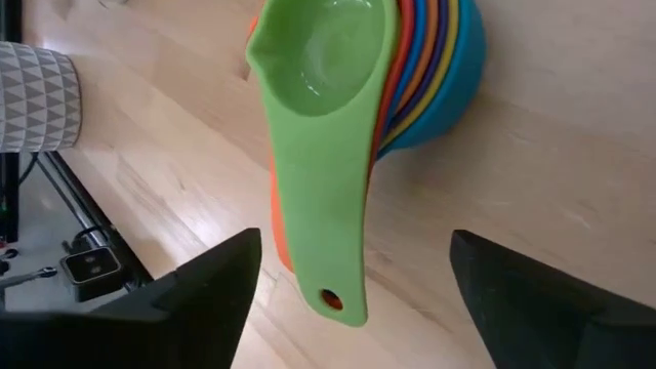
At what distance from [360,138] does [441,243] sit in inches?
3.50

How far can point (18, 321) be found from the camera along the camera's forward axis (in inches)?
1.32

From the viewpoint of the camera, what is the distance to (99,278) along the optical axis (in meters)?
0.335

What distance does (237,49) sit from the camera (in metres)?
0.235

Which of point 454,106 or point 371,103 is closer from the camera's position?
point 371,103

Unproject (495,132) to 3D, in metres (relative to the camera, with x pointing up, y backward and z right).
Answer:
(0.022, -0.143, 0.072)

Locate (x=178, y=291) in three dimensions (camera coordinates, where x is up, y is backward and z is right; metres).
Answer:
(-0.021, -0.063, -0.029)

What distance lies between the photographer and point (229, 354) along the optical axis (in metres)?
0.081

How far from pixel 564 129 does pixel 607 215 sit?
3.6cm

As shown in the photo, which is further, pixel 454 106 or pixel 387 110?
pixel 454 106

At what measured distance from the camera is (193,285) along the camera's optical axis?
0.065 meters

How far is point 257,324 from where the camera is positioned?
9.85 inches

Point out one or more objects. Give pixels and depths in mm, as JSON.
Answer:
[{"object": "green cup", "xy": [328, 122], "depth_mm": 102}]

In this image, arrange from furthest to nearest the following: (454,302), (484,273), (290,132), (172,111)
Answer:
(172,111), (454,302), (290,132), (484,273)

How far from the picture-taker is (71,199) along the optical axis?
44.9 cm

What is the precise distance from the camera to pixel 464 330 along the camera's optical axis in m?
0.159

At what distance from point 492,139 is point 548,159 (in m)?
0.023

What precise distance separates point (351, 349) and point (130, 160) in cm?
29.2
